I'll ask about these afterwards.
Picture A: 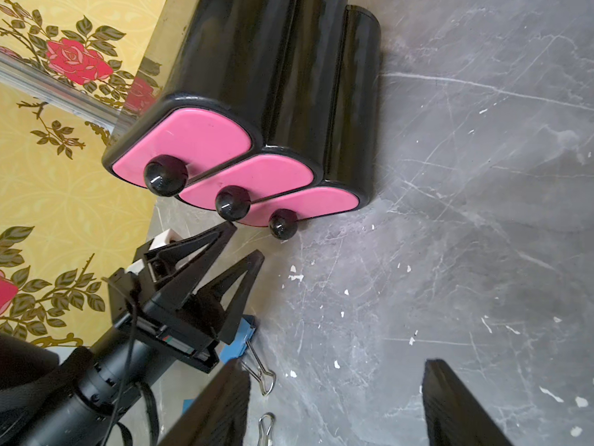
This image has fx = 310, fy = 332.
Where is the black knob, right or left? Left.
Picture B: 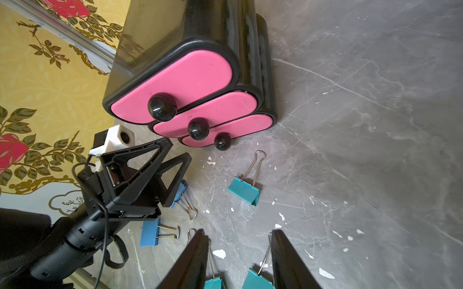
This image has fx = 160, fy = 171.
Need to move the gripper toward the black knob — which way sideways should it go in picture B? Left.
